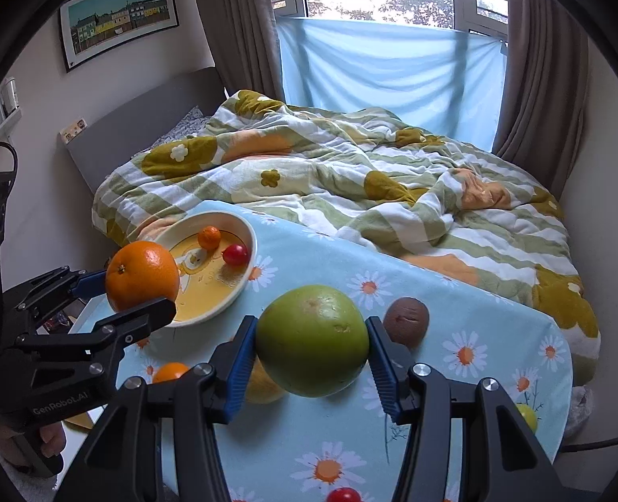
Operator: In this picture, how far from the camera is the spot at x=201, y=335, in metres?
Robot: Depth: 0.274 metres.
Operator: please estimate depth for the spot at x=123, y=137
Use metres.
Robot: About 0.907 metres.
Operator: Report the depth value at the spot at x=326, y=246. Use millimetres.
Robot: Maybe 348 millimetres.
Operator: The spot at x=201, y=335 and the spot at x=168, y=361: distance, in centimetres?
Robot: I'd say 5.9 centimetres.
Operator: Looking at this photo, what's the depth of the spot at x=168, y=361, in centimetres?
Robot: About 25.0 centimetres from the camera.
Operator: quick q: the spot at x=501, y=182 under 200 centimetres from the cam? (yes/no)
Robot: Yes
